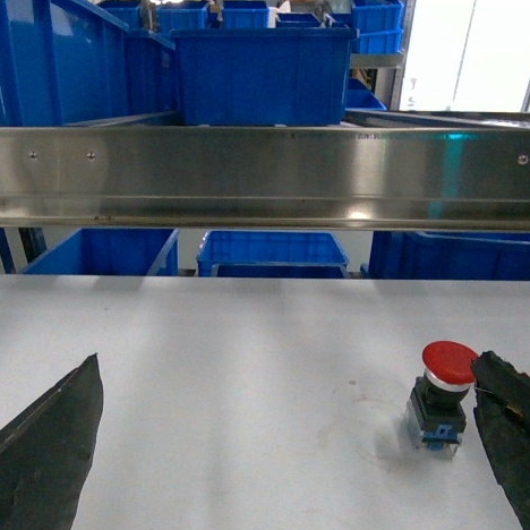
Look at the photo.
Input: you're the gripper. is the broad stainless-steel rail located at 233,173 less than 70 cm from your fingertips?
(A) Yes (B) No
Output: A
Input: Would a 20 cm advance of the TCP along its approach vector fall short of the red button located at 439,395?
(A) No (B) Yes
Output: A
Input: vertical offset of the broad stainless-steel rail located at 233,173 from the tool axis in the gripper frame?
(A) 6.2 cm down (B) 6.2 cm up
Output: A
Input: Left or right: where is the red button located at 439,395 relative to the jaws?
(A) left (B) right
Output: B
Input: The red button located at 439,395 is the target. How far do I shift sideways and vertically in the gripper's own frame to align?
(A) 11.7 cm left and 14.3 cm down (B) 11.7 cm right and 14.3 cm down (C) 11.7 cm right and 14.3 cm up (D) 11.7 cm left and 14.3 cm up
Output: B
